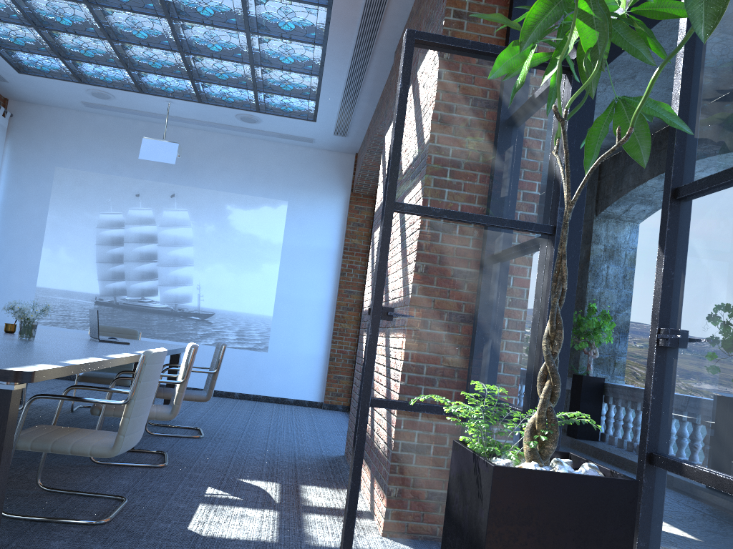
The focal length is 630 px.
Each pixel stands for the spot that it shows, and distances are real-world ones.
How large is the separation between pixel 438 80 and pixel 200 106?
21.8 feet

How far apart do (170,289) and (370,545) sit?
7622 mm

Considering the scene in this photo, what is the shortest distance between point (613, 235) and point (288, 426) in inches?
219

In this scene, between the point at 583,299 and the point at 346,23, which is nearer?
the point at 346,23

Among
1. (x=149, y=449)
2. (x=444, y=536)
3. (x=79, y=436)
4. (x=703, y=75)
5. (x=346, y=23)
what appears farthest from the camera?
(x=346, y=23)

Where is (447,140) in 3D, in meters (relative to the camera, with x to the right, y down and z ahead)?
(0.35, -0.69, 2.75)

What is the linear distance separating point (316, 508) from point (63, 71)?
6.75 meters

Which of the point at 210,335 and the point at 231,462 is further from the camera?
the point at 210,335

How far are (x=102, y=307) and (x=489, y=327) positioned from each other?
8.02 metres

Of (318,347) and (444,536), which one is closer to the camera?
(444,536)

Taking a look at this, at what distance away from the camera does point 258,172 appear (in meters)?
9.79

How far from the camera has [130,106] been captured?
899 centimetres

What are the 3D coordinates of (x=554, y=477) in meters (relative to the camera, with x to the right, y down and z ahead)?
(0.39, 0.37, 1.33)

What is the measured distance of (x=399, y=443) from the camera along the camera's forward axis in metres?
2.66

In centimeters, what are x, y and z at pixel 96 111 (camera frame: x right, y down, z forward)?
(-403, -280, 945)

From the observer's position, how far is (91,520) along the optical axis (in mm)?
3327

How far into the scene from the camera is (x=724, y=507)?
1640 millimetres

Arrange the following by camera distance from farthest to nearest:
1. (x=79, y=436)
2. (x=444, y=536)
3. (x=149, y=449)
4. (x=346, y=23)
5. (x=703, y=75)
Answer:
1. (x=346, y=23)
2. (x=149, y=449)
3. (x=79, y=436)
4. (x=703, y=75)
5. (x=444, y=536)

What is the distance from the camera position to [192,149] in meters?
9.68

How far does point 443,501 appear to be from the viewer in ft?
8.76

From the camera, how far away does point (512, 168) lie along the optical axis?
9.13ft

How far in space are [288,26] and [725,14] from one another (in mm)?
4898

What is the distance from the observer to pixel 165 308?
9518 millimetres
